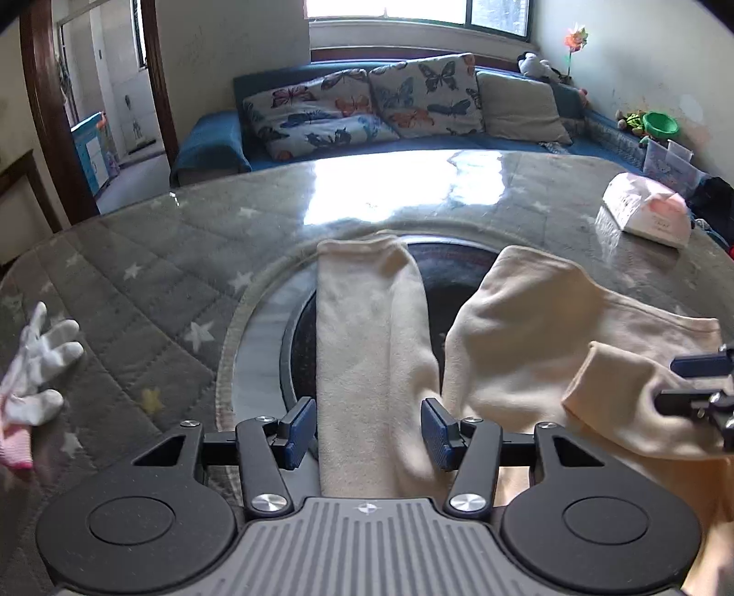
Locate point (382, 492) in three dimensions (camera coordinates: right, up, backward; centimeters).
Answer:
(0.6, -8.0, -14.7)

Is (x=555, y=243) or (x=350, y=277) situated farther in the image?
(x=555, y=243)

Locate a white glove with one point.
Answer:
[39, 367]

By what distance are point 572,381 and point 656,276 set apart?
0.224m

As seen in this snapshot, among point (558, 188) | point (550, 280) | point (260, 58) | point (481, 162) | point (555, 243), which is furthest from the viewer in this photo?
point (260, 58)

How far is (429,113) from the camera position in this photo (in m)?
1.504

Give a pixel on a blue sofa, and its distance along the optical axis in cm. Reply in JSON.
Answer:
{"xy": [207, 138], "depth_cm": 95.4}

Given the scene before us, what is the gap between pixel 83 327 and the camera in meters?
0.226

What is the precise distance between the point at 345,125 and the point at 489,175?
3.781 feet

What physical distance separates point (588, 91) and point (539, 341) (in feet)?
9.342

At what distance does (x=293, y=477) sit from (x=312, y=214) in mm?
255

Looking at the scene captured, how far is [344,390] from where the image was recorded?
0.192 metres

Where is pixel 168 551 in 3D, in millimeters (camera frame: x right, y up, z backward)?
(-34, -39, -40)

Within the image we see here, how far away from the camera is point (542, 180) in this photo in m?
0.413

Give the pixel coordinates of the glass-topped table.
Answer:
[184, 257]

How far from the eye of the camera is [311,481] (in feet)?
0.529

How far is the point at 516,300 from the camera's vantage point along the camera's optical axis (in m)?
0.220

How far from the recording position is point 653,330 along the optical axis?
0.214 m

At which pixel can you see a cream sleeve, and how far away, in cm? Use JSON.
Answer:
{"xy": [367, 330], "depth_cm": 22.3}

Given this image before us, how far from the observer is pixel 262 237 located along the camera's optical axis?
30.3cm
